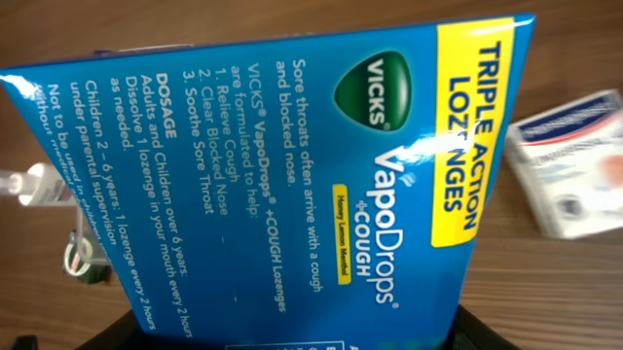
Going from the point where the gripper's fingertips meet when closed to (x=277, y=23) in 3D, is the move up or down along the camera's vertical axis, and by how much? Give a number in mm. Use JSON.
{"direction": "up", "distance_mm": 231}

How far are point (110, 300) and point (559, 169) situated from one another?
568 millimetres

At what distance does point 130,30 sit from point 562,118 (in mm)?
575

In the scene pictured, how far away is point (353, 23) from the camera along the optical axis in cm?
37.8

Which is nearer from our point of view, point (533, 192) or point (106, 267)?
point (533, 192)

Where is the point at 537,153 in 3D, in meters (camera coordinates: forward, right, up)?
(0.269, 0.197, 0.018)

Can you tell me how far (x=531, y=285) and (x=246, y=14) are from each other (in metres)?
0.46

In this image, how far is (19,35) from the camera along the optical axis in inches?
22.96

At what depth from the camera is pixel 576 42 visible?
11.94 inches

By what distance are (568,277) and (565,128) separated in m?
0.14

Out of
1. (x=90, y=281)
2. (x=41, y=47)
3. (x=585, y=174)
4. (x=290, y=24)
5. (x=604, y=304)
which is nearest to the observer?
(x=585, y=174)

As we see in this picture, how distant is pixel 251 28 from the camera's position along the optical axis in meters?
0.42

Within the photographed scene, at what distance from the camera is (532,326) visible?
0.29 metres

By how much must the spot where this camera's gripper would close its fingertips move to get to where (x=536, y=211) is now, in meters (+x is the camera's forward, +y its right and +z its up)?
(0.206, 0.220, -0.001)

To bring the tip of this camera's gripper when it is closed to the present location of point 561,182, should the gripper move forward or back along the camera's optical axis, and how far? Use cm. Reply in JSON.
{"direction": "forward", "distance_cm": 16.6}

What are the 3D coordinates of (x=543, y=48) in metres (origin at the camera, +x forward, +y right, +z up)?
(0.312, 0.234, 0.126)

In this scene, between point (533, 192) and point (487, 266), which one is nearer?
point (533, 192)

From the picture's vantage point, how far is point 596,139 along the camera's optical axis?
256 millimetres

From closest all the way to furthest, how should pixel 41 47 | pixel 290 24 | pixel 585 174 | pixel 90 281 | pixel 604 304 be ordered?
pixel 585 174
pixel 604 304
pixel 290 24
pixel 90 281
pixel 41 47

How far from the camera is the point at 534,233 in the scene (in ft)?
0.98

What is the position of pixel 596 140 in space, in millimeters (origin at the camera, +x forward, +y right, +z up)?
(256, 235, 27)

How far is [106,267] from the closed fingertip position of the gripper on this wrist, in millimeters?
486

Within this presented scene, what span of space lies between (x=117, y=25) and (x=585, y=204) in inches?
25.49

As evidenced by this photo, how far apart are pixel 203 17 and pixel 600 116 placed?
18.54 inches

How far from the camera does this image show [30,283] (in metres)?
0.51

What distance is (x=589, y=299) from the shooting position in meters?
0.28

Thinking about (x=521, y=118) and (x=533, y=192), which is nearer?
(x=533, y=192)
